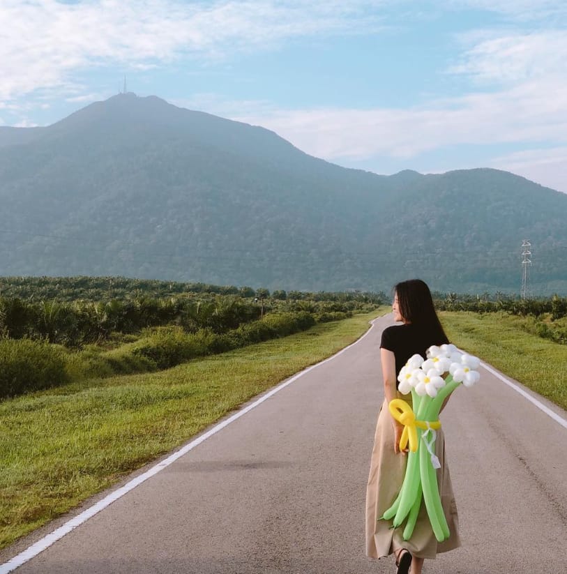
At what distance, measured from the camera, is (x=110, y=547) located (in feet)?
17.8

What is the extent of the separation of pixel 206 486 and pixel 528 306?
6191cm

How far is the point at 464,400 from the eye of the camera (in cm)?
1360

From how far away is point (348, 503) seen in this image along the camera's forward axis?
21.7 feet

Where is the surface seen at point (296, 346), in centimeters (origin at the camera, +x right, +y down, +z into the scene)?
(53, 239, 3141)

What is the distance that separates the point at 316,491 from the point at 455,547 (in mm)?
2370

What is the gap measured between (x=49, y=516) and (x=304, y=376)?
40.4ft

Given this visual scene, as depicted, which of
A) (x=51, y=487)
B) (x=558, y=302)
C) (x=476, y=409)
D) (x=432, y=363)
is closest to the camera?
(x=432, y=363)

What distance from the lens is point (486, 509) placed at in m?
6.48

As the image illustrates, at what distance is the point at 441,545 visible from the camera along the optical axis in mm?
4738

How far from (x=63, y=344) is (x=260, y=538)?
1921 centimetres

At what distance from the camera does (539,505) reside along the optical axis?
6590 millimetres

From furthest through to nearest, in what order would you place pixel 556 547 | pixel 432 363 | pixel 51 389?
1. pixel 51 389
2. pixel 556 547
3. pixel 432 363

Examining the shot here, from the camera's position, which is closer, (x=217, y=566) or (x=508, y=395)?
(x=217, y=566)

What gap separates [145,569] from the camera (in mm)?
4961

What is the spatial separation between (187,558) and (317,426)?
18.6 ft

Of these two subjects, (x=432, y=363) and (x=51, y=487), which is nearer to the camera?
(x=432, y=363)

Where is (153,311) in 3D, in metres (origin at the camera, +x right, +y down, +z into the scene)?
(-5.71, 1.07, 34.44)

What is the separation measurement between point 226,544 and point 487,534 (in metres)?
1.92

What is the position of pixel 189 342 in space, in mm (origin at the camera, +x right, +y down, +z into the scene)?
(-3075, 1800, 25703)

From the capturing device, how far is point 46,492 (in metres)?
7.13

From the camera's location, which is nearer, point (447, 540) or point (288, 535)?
point (447, 540)

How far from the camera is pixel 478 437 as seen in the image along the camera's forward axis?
9.90m
